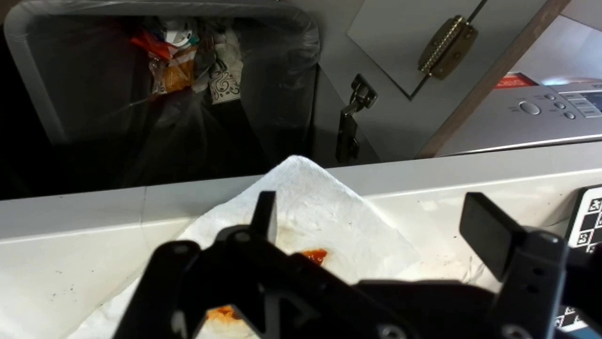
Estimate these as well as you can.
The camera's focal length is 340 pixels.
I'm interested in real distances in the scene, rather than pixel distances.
Between the spot at (322,58) and the spot at (549,178), what's the distance? Answer in a sentence.

The direct distance between the spot at (322,58) and the spot at (549,178) works out to 32.9 centimeters.

farther from camera: the spot at (412,76) or the spot at (322,58)? Answer in a sentence.

Ranking the spot at (412,76) and the spot at (322,58) by depth, the farther comes out as the spot at (322,58).

Roughly how far is the spot at (106,103) from the spot at (197,196) in the actual scene? Answer in a sentence.

The distance from the spot at (106,103) to the spot at (197,196) is 43.3 centimeters.

Let me know the depth of the spot at (398,65). Answer in a sentence.

Measured from the camera, the spot at (398,65) is 36.0 centimeters away.

Depth estimate for the spot at (106,103), please. Answer in a sentence.

The estimated depth of the spot at (106,103) from the camera is 58.3 centimeters.

What's the straight distance from the spot at (398,65) over to the spot at (106,41)? Answer in a sentence.

Between the spot at (398,65) and the spot at (106,41), the distance is 48.4 centimeters.

Tell me the distance from the viewpoint to the spot at (106,41). Answer in a sentence.

By my estimate, the spot at (106,41) is 57.1 centimeters from the camera.

Compare the depth of the spot at (549,178) and the spot at (197,196); which is closer to the camera? Answer in a sentence.

Checking the spot at (549,178) against the spot at (197,196), the one with less depth is the spot at (197,196).

